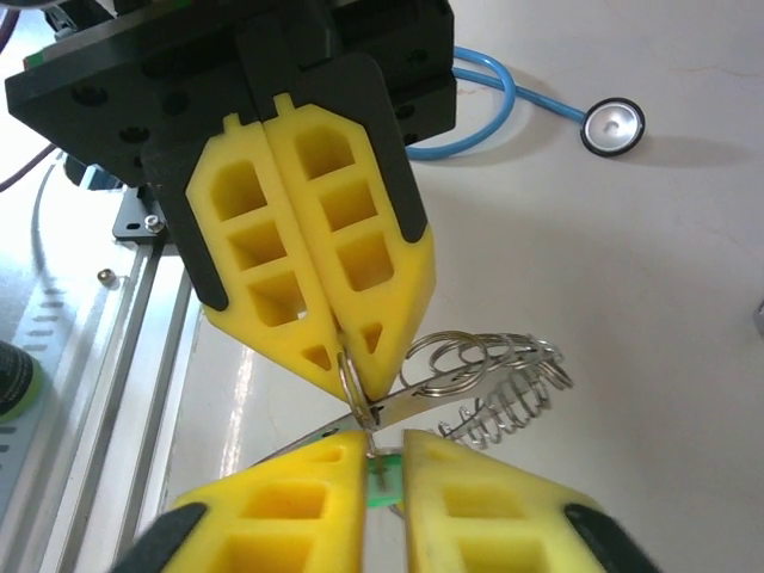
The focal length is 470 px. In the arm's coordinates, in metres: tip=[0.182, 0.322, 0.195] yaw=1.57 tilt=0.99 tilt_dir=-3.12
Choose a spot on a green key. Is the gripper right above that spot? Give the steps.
Green key: pixel (380, 480)
Spot straight below the gripper: (386, 456)
Gap right in the image ≈ -0.001 m
Gap up in the image ≈ -0.004 m
Image right, in the arm's axes = (cos(yaw), sin(yaw)) = (cos(1.57), sin(1.57)) = (0.001, 1.000)
Image up, in the arm's axes = (-sin(yaw), cos(yaw)) = (-1.000, 0.001)
Move = gap right * image right + gap up * image up = -0.001 * (0.001, 1.000) + (-0.004) * (-1.000, 0.001) = (0.004, -0.001) m
Goal = tip + move = (0.182, 0.322) + (0.004, -0.001) = (0.186, 0.321) m
Distance to move = sqrt(0.004^2 + (-0.001)^2) = 0.004 m
Lined up (within 0.02 m)? 0.004 < 0.02, so yes
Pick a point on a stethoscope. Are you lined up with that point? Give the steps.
Stethoscope: pixel (612, 123)
Spot straight below the gripper: (386, 456)
Gap right in the image ≈ 0.173 m
Gap up in the image ≈ 0.275 m
Image right, in the arm's axes = (cos(yaw), sin(yaw)) = (cos(1.57), sin(1.57)) = (0.001, 1.000)
Image up, in the arm's axes = (-sin(yaw), cos(yaw)) = (-1.000, 0.001)
Move = gap right * image right + gap up * image up = 0.173 * (0.001, 1.000) + 0.275 * (-1.000, 0.001) = (-0.275, 0.173) m
Goal = tip + move = (0.182, 0.322) + (-0.275, 0.173) = (-0.093, 0.495) m
Distance to move = sqrt((-0.275)^2 + 0.173^2) = 0.325 m
Lined up (within 0.02 m)? 0.325 >= 0.02, so no
